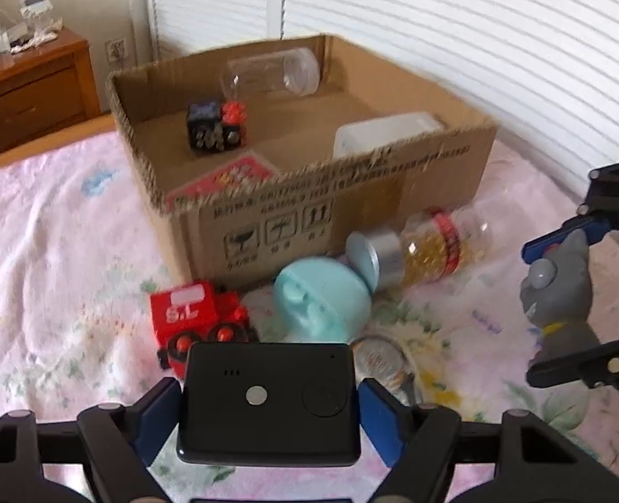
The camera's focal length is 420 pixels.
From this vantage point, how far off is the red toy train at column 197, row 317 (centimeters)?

20.6 cm

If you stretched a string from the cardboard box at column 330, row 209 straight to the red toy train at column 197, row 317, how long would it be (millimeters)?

100 mm

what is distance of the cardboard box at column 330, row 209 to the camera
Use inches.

9.7 in

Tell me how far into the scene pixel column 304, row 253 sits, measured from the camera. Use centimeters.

26.1 cm

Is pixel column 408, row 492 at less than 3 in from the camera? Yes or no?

yes

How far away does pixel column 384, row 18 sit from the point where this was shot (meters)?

0.602 m

